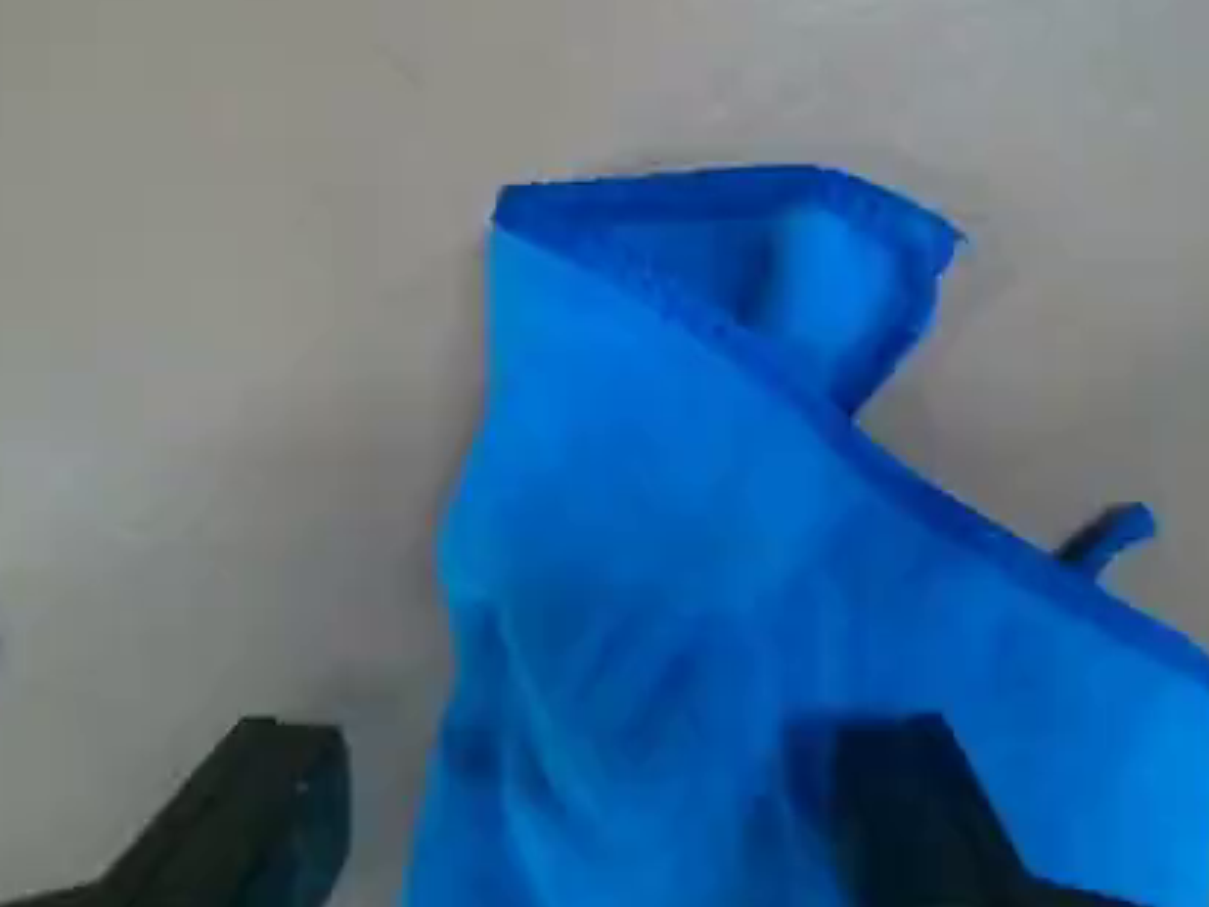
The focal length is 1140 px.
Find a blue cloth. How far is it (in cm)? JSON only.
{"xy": [782, 638], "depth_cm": 15.9}
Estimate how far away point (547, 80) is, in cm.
19.1
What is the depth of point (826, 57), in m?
0.190
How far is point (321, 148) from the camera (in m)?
0.193
